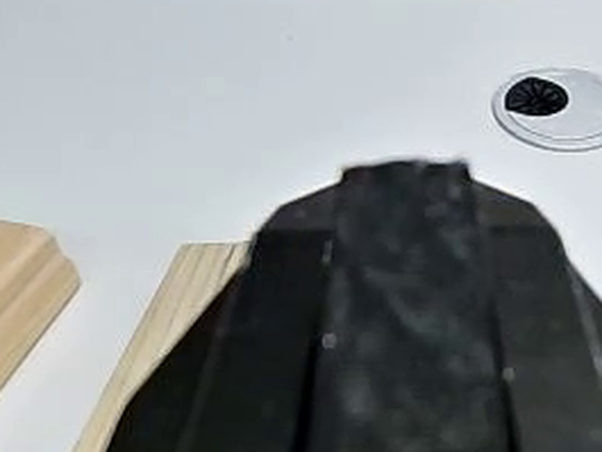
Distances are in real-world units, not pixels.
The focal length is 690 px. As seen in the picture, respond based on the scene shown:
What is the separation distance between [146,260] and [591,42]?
22.0 cm

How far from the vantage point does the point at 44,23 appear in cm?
38.0

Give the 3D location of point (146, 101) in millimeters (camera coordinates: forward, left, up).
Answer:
(318, 68, 56)

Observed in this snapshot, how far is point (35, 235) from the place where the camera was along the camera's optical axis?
0.740 feet

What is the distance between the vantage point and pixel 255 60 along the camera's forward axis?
1.081 ft

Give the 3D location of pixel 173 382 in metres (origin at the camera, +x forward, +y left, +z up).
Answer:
(0.073, 0.012, -0.015)

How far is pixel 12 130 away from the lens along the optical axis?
1.028 ft

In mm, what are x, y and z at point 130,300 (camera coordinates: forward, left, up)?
(237, 54, -23)

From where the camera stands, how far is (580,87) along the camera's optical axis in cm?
28.2

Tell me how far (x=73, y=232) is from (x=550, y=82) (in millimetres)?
201

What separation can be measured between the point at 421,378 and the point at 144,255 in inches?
7.72

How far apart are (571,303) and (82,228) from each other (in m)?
0.222

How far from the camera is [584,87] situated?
28.1 centimetres

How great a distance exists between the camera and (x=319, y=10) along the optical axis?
356 mm

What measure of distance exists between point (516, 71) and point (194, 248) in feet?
0.551

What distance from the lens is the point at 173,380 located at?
0.074 metres

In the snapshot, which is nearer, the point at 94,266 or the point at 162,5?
the point at 94,266

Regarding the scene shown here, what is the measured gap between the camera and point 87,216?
26.8cm
